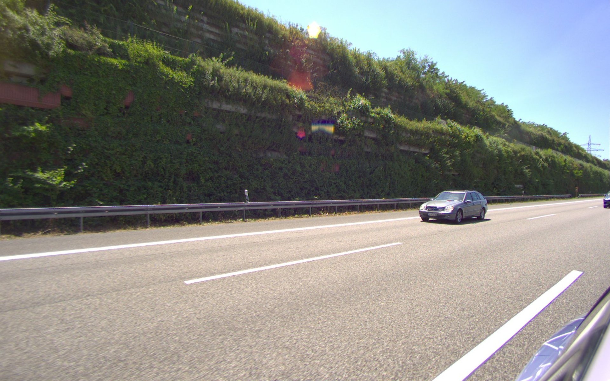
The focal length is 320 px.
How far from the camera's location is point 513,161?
4678 cm

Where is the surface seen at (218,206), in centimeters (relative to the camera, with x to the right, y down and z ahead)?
(-339, 79, 1302)

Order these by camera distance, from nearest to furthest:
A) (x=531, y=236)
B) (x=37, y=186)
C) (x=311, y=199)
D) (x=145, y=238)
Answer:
(x=145, y=238) → (x=531, y=236) → (x=37, y=186) → (x=311, y=199)

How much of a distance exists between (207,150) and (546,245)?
556 inches

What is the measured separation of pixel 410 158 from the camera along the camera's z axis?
28226mm

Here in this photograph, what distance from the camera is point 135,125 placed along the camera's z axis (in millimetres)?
14232

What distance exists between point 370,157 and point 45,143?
19809 mm

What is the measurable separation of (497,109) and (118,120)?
231ft

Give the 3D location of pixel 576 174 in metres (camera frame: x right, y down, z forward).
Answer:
(65.96, -2.77, 75.58)

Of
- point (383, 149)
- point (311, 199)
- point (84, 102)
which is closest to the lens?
point (84, 102)

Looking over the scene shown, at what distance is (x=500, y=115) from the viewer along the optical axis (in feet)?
209

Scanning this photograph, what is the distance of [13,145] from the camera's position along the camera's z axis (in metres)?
11.4

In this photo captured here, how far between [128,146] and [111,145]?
67 cm

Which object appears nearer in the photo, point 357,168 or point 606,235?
point 606,235

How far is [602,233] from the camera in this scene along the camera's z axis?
34.9 feet

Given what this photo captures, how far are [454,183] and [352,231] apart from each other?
1055 inches

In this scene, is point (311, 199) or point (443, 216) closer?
point (443, 216)

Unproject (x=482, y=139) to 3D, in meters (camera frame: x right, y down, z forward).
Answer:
(22.69, -5.68, 39.50)

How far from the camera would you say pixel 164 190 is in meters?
14.2

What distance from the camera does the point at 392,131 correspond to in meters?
27.8

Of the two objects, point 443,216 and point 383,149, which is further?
point 383,149

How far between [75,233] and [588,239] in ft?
50.0

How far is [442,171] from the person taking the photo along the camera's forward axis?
1243 inches
